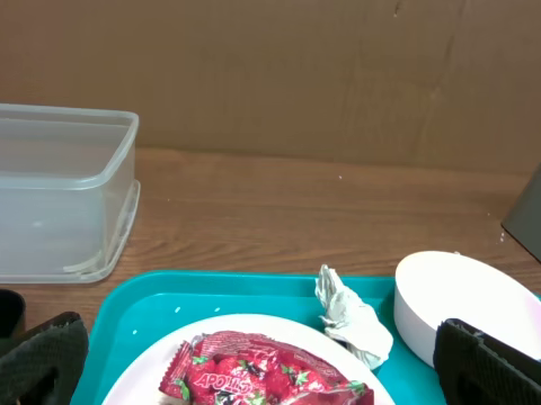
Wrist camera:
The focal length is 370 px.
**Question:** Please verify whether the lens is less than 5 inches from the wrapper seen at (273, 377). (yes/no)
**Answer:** no

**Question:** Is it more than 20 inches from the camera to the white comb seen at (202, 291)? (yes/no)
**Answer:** no white comb in view

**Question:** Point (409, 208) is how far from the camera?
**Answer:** about 20.6 inches

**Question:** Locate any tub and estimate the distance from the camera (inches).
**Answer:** (14, 192), 10.3 inches

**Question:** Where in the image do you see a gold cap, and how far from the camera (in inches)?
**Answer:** not found

